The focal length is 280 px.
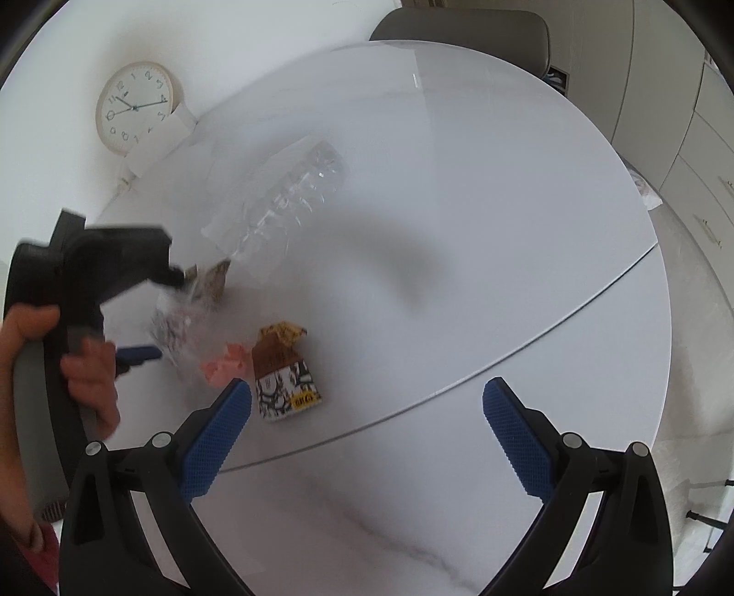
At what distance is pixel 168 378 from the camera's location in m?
0.216

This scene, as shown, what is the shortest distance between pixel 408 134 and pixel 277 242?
0.177 metres

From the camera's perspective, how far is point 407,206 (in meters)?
0.219

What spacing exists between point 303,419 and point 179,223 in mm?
321

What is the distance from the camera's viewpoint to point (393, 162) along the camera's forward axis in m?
0.245

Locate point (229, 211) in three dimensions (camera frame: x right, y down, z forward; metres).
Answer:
(-0.158, -0.104, 0.286)

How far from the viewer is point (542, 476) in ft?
0.184

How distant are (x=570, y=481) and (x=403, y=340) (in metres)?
0.136

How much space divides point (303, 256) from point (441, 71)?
0.374 meters

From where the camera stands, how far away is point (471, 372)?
0.516 feet

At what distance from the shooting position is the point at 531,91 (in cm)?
25.6

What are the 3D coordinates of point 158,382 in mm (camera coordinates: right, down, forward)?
(-208, 81, 218)

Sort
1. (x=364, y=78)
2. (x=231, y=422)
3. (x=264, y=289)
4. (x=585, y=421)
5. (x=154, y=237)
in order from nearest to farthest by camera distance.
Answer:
(x=231, y=422) < (x=585, y=421) < (x=154, y=237) < (x=264, y=289) < (x=364, y=78)

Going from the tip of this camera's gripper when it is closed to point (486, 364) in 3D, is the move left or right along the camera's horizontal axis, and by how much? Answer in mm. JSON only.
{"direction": "right", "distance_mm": 71}

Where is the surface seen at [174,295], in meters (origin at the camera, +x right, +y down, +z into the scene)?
(-0.159, -0.005, 0.196)

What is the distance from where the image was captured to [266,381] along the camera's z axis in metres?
0.175

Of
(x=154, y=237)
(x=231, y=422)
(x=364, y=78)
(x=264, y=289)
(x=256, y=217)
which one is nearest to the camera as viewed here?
(x=231, y=422)

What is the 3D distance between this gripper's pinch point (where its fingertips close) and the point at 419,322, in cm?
6.3

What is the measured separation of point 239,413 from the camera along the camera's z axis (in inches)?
3.68

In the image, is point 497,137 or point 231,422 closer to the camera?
point 231,422

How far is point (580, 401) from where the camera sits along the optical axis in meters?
0.129

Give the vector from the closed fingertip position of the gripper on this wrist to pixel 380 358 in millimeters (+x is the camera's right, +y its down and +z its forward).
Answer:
(8, -1, 47)

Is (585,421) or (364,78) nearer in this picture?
(585,421)

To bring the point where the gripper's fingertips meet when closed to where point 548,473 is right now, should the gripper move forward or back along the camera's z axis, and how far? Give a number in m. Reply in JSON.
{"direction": "back", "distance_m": 0.075}

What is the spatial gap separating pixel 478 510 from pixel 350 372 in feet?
0.399

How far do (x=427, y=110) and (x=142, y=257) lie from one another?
0.323 m

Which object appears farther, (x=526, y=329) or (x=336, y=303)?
(x=336, y=303)
